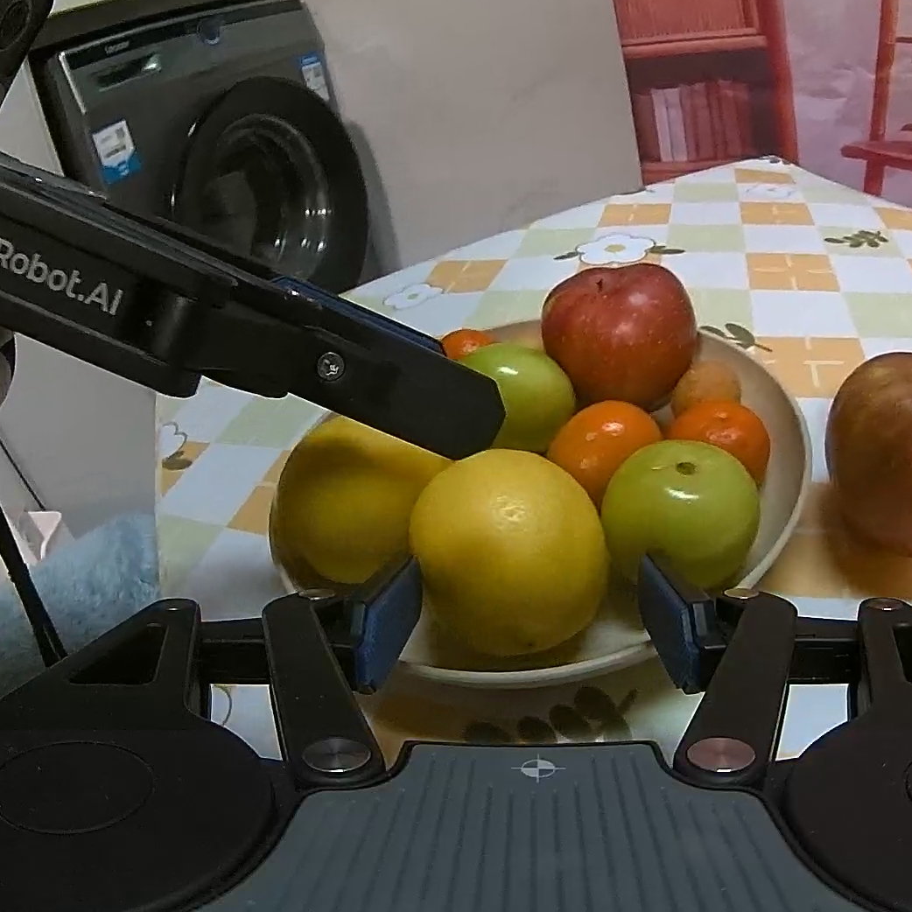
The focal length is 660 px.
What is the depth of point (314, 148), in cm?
109.2
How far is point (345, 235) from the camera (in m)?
1.168
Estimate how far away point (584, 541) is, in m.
0.145
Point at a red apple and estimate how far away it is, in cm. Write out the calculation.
Position in the image: (620, 330)
Edge pixels: (544, 347), (697, 331)
Span in pixels = √((697 − 544)² + (347 − 331)²) = 154 px
Actual span ≈ 5.9 cm
Distance from the camera = focal length × actual span ÷ span in pixels = 660 × 5.9 ÷ 154 = 25.3 cm
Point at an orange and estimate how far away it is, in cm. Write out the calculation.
Position in the image: (723, 424)
Edge pixels: (685, 411), (770, 454)
Span in pixels = √((770 − 685)² + (454 − 411)²) = 95 px
Actual span ≈ 3.3 cm
Distance from the camera = focal length × actual span ÷ span in pixels = 660 × 3.3 ÷ 95 = 22.9 cm
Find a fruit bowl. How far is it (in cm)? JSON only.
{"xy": [771, 404], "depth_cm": 23.0}
